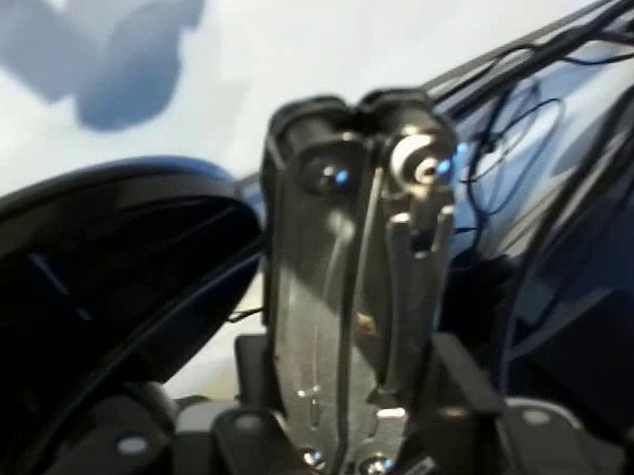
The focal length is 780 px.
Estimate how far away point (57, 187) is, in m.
0.220
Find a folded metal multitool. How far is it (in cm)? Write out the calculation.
Pixel: (312, 283)
Edge pixels: (266, 284), (444, 284)
Size in the image = 444 − 266 = 178 px
Real size ≈ 3.4 cm
Depth = focal length × real size ÷ size in the image = 780 × 3.4 ÷ 178 = 14.9 cm
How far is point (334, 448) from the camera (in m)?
0.165
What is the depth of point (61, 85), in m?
0.191
